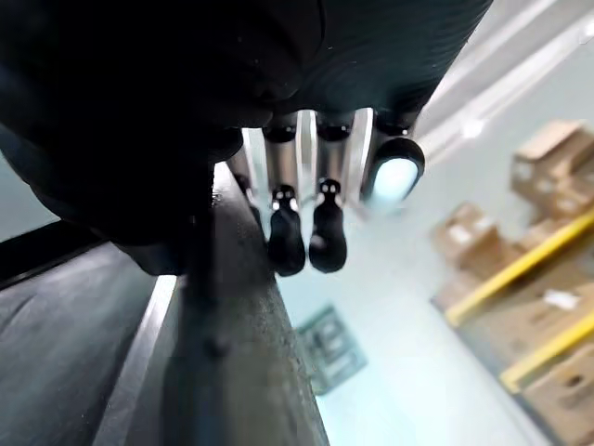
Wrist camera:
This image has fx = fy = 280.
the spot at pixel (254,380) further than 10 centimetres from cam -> nope
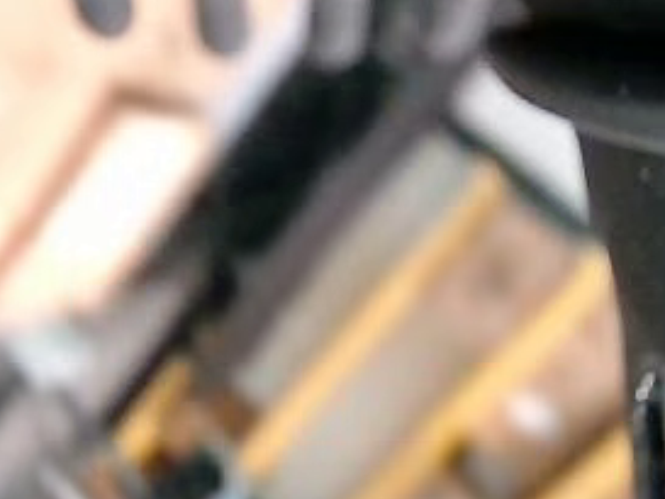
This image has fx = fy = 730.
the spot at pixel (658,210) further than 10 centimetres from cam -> nope
